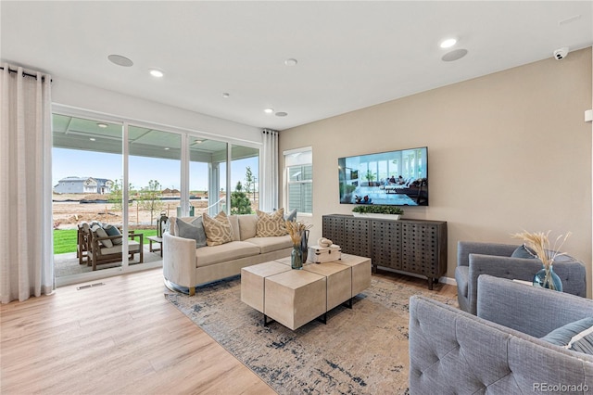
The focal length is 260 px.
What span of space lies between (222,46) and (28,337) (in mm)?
3117

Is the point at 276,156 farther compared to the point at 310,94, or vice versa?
the point at 276,156

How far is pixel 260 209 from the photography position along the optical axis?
5.67 meters

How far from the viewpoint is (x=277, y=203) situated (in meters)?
5.88

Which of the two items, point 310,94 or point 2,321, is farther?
point 310,94

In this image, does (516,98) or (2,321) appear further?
(516,98)

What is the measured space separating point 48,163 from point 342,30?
3.69 meters

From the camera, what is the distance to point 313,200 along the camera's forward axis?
17.1ft

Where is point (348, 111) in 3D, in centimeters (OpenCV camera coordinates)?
(94, -153, 457)

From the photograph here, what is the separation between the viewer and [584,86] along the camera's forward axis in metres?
2.59

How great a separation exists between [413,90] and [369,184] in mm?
1484

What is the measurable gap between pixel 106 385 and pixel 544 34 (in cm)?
447

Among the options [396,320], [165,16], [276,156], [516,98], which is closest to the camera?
[165,16]

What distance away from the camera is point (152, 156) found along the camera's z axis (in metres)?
4.26

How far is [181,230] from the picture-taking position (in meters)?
3.40

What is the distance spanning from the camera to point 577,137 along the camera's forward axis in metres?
2.62

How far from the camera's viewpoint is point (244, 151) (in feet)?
18.0

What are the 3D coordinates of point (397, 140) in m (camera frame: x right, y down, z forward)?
(1.56, -0.88, 3.96)

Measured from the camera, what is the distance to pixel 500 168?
3.06 m

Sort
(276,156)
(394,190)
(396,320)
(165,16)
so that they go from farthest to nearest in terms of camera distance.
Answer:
(276,156) → (394,190) → (396,320) → (165,16)

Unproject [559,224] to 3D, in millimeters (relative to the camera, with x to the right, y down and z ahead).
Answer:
(2795, 291, 2717)

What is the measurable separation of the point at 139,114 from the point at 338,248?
359cm

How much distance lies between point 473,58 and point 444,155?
3.89ft
